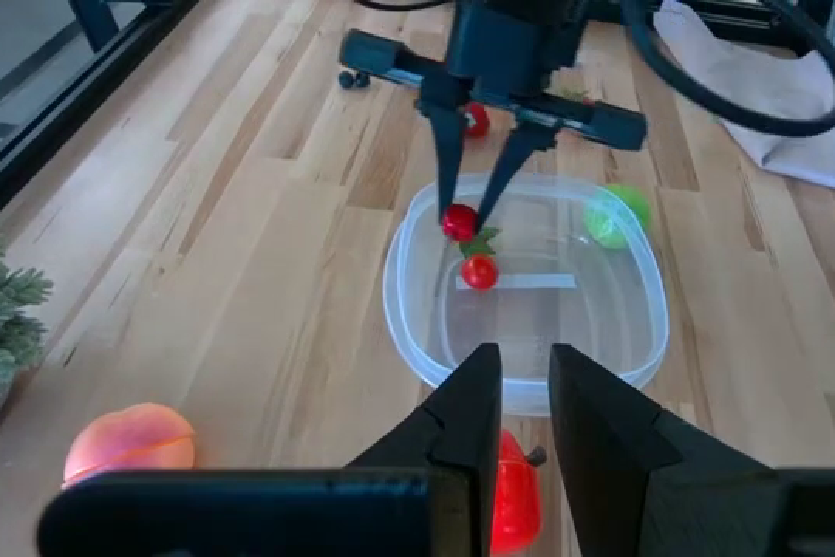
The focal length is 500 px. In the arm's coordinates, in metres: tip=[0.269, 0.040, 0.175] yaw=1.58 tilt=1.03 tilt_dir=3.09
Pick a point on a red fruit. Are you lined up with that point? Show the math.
Red fruit: pixel (511, 494)
Spot straight below the gripper: (473, 551)
Error right in the picture ≈ 0.016 m
Error up in the picture ≈ 0.020 m
Picture right, in the arm's axes = (cos(yaw), sin(yaw)) = (cos(1.58), sin(1.58)) = (-0.009, 1.000)
Picture up, in the arm's axes = (-sin(yaw), cos(yaw)) = (-1.000, -0.009)
Move = error right × picture right + error up × picture up = 0.016 × (-0.009, 1.000) + 0.020 × (-1.000, -0.009) = (-0.020, 0.016) m
New position = tip + move = (0.269, 0.040) + (-0.020, 0.016) = (0.249, 0.056) m
Length of the move = √((-0.020)² + 0.016²) = 0.026 m
Lined up (within 0.02 m)? 0.026 ≥ 0.02, so no
